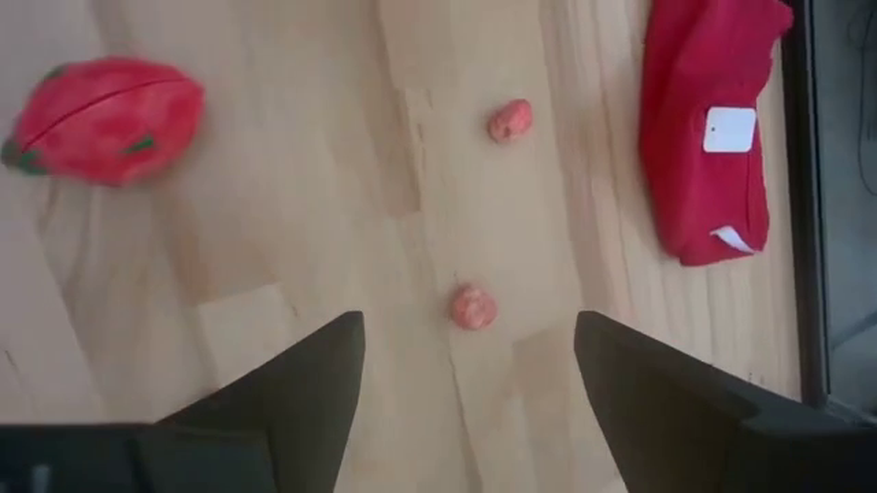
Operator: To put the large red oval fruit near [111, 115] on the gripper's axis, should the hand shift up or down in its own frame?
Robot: Up
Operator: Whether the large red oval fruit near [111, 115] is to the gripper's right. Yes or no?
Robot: No
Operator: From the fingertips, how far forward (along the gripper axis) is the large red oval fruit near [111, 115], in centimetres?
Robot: ~8.0 cm
